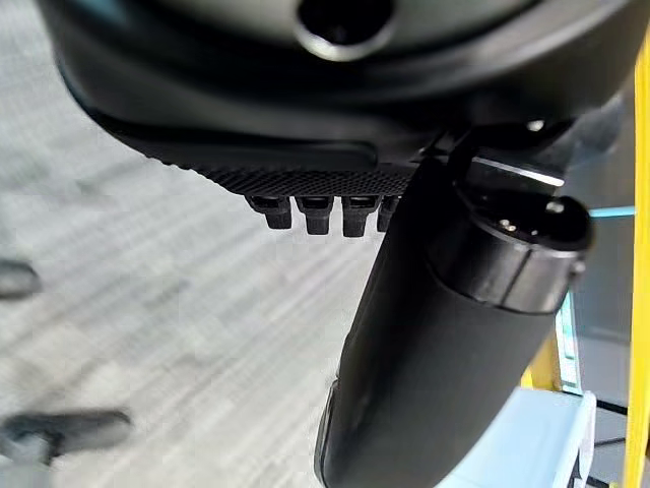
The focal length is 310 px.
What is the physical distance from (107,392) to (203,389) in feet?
0.56

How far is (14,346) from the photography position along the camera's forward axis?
0.48 meters

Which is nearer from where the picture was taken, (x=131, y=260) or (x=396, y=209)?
(x=396, y=209)

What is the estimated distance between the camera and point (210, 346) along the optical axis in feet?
2.17

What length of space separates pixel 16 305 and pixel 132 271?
16.3 centimetres

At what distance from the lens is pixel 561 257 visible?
0.202 ft

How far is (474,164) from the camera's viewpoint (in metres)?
0.07

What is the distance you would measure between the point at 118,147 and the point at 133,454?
570 millimetres

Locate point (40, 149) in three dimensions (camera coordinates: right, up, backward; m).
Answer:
(-0.475, 0.169, -0.483)

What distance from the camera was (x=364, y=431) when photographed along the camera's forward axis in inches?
3.92

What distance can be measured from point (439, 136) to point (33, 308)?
0.68 metres

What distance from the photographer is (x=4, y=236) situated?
1.523ft

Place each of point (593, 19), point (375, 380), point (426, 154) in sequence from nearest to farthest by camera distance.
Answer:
point (593, 19) → point (426, 154) → point (375, 380)

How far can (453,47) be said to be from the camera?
45mm

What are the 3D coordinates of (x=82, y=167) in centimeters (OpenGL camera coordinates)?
(-43.2, 15.0, -51.8)

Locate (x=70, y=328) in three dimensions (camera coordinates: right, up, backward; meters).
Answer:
(-0.455, -0.123, -0.520)

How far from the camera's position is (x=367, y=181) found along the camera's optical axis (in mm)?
93

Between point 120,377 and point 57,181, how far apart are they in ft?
1.17

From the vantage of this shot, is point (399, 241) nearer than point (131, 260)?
Yes

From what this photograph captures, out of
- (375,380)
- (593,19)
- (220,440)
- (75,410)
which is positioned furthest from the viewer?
(220,440)

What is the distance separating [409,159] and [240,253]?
66.7 centimetres

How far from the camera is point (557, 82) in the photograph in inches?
1.89

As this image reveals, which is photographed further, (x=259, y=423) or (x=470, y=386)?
(x=259, y=423)
